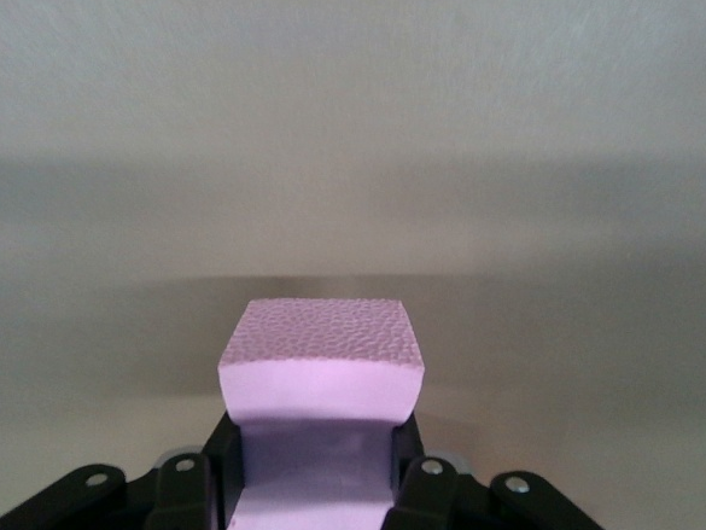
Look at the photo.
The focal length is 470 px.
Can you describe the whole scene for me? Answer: A black two-fingered gripper reaches in from the bottom of the view, with a pale pinkish-purple block between its fingers. The block has a bumpy, textured face and smoother sides. Behind it is a plain grey-beige surface crossed by soft bands of shadow.
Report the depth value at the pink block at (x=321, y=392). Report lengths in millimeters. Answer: 140 mm
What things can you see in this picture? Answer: A pinkish-purple foam-like block, two black gripper fingers with metal screws, and a plain greyish surface.
